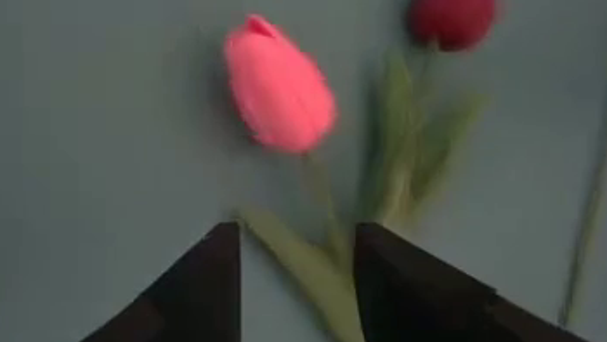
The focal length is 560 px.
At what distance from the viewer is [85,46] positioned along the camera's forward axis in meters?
0.167

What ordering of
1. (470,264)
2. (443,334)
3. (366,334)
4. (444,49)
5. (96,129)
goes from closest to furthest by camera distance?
(443,334)
(366,334)
(96,129)
(444,49)
(470,264)

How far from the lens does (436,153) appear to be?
0.902 ft

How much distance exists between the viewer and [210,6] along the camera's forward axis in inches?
7.71

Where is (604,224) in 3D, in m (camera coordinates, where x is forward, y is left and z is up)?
(0.409, -0.206, -0.037)

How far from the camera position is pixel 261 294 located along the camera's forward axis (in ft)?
0.708

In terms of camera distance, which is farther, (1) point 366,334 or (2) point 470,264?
(2) point 470,264

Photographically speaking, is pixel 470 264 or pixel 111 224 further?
pixel 470 264

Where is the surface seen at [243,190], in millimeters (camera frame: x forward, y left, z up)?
(208, 23, -7)

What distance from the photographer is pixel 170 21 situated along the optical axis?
7.30 inches

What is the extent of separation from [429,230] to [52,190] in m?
0.182

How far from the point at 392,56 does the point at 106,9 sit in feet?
0.446

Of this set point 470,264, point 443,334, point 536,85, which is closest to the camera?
point 443,334

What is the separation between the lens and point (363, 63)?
24.7 cm

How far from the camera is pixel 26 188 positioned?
157mm

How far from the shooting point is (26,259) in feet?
0.520

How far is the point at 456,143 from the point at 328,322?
11.3cm

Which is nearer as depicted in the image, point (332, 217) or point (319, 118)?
point (319, 118)

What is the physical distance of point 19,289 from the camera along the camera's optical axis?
158mm

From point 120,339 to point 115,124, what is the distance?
126mm

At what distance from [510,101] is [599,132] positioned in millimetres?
112

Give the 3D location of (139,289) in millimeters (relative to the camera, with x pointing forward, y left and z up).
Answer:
(182, 54, -39)

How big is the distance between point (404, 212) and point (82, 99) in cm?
15.3
